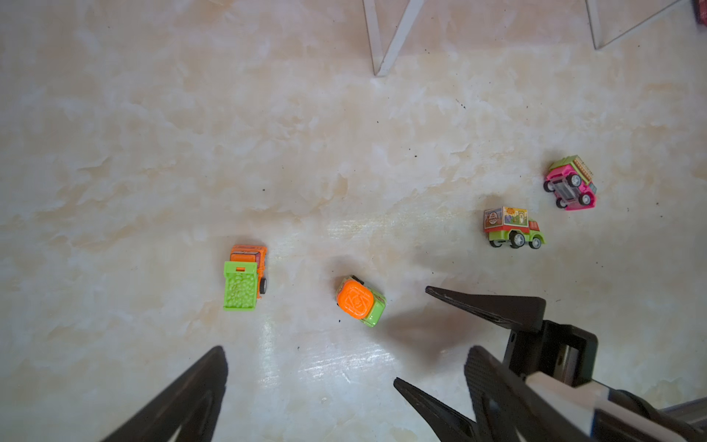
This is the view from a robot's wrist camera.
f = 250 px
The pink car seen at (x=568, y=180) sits 25.7 centimetres from the camera.
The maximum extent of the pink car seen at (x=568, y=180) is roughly 5.3 centimetres.
